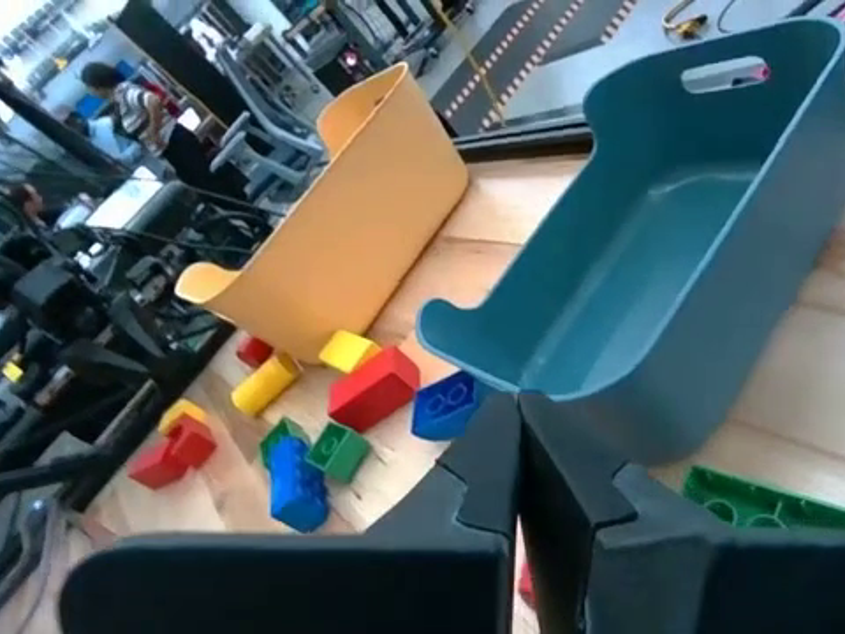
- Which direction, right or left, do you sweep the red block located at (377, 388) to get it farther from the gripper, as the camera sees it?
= left
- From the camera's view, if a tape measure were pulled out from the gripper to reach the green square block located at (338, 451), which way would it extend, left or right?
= left
